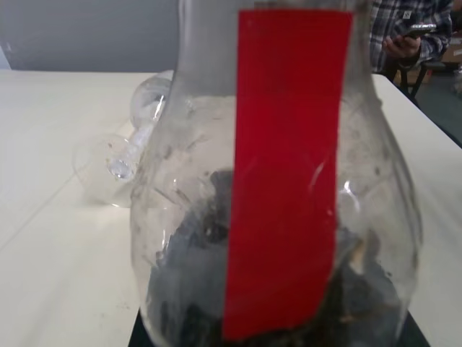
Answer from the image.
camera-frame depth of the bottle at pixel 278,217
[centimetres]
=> Around 8.1 centimetres
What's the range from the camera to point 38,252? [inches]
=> Around 8.6 inches
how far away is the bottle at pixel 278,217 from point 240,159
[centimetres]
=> Around 3.0 centimetres
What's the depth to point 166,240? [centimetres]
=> Around 11.3 centimetres
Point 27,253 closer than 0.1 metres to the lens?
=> No
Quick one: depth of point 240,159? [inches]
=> Around 4.1 inches
